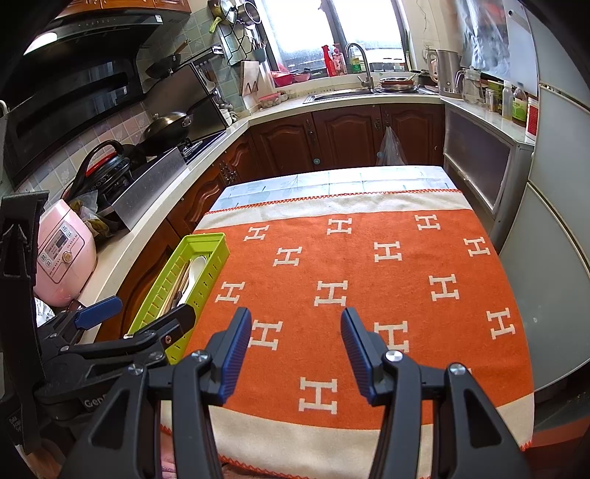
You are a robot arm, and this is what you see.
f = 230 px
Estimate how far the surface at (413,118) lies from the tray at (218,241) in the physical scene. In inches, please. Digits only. 44.7
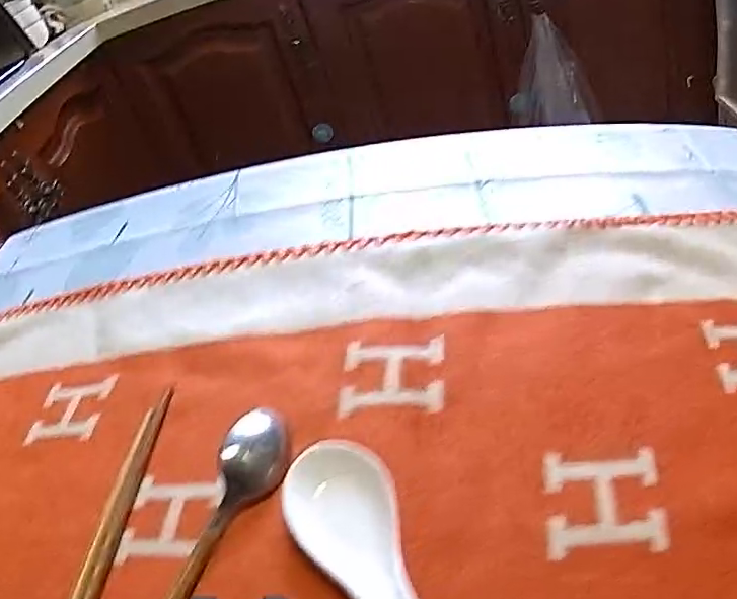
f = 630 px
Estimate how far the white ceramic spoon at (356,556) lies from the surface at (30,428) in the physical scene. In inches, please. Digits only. 8.2
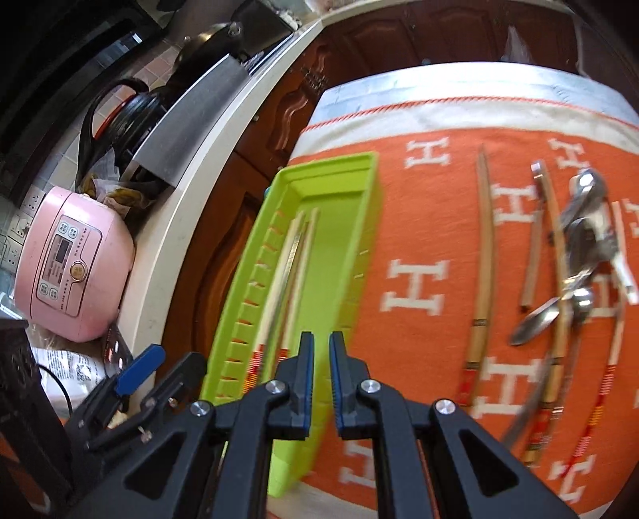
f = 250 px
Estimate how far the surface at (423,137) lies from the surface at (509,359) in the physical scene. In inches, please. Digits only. 9.3
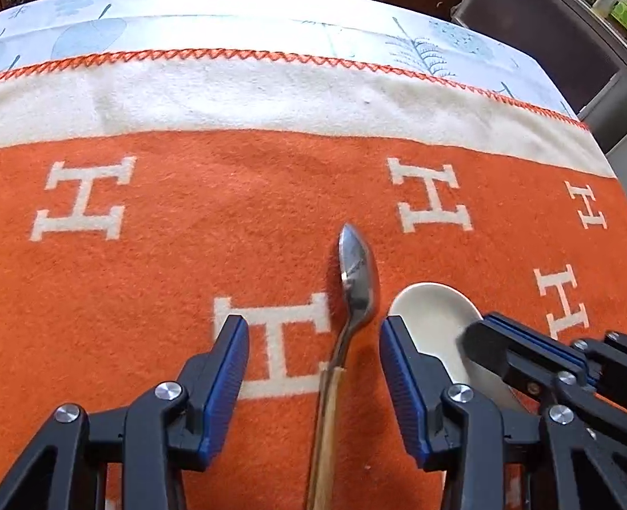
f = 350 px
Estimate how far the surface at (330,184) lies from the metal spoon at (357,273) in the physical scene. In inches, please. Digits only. 2.1
